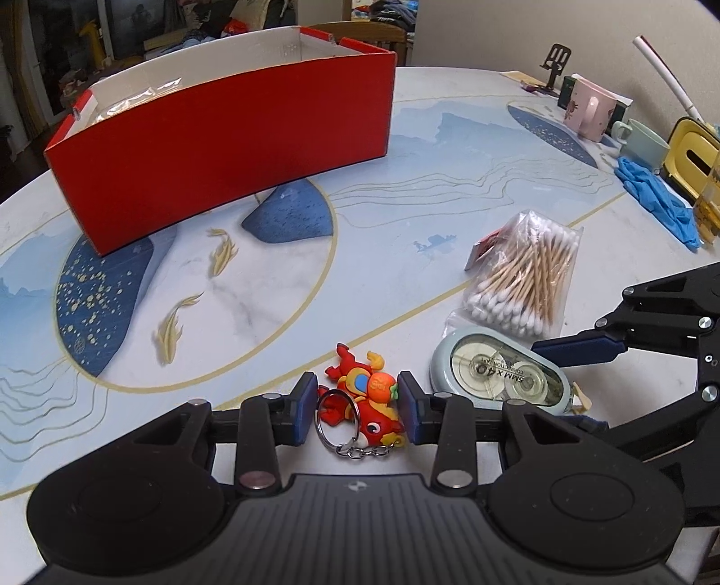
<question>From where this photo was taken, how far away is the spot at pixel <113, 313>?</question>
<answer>About 0.183 m.</answer>
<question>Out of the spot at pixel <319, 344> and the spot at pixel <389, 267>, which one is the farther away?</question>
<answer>The spot at pixel <389, 267>.</answer>
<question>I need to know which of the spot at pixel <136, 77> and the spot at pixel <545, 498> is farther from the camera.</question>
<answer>The spot at pixel <136, 77>.</answer>
